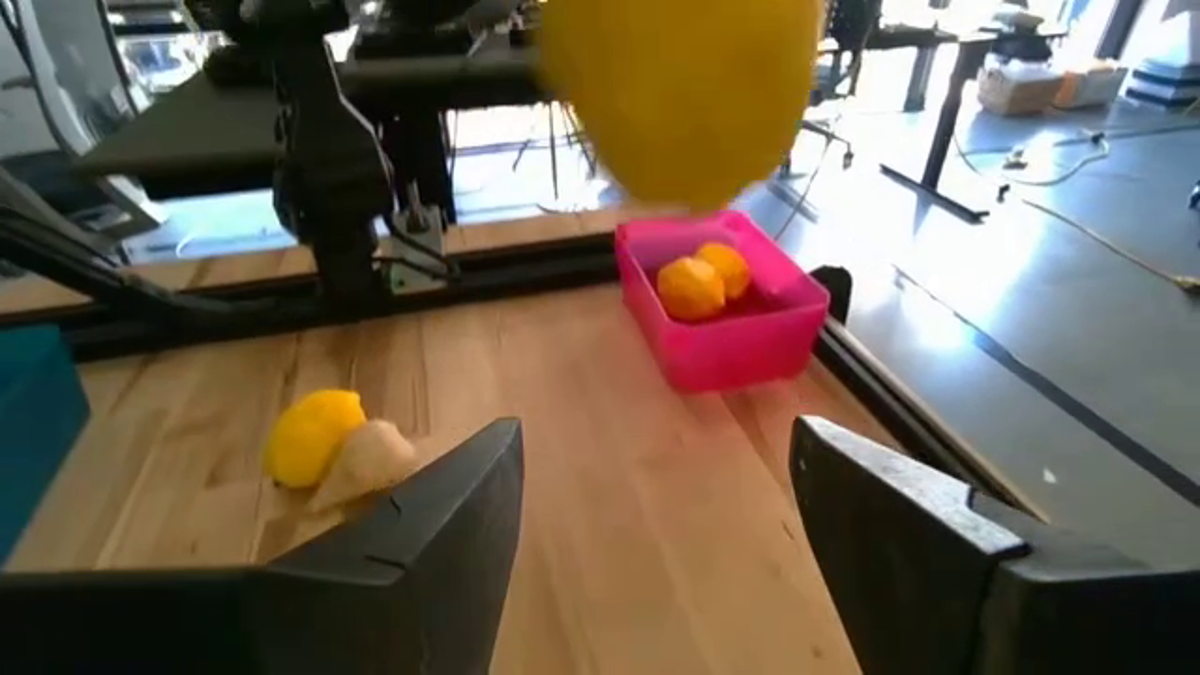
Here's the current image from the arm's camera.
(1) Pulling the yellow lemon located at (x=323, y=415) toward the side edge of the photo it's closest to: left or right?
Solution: Left
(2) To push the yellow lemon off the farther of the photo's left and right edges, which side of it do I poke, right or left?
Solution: Left
